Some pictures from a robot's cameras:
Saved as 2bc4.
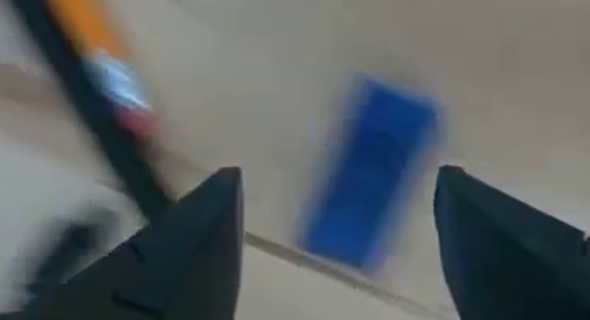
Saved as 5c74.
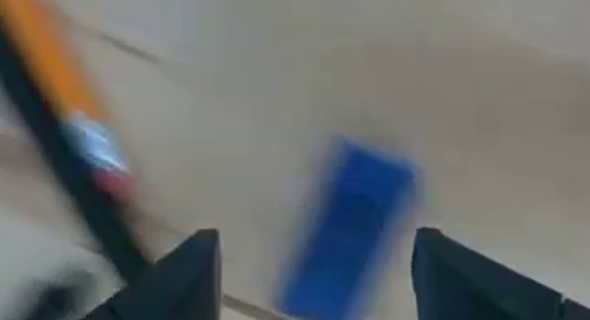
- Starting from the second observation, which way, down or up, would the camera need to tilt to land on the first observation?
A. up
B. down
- B
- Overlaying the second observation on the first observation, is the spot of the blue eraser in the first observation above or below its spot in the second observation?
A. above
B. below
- A
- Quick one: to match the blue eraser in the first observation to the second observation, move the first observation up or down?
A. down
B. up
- A
